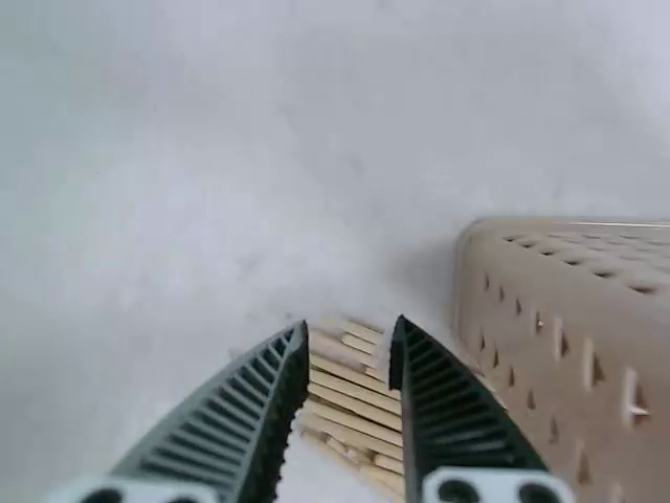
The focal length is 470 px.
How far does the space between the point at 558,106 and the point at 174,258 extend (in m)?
0.190

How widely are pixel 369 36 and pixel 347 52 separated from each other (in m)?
0.011

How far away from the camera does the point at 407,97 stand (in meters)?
0.212

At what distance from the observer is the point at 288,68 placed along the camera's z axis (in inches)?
8.16

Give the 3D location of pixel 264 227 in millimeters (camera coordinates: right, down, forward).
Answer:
(-29, -9, 225)

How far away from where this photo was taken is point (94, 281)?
23.0 centimetres

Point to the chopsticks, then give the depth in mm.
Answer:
[351, 403], 242 mm

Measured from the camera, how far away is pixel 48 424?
24.7 centimetres

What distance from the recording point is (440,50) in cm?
20.7

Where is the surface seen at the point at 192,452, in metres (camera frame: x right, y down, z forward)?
(-0.024, 0.038, 0.088)

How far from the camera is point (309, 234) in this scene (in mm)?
227

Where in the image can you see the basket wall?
(565, 325)

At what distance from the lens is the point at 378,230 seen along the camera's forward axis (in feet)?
0.744

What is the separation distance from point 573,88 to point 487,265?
9.3 cm

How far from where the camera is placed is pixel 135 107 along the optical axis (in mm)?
210

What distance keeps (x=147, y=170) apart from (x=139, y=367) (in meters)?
0.098
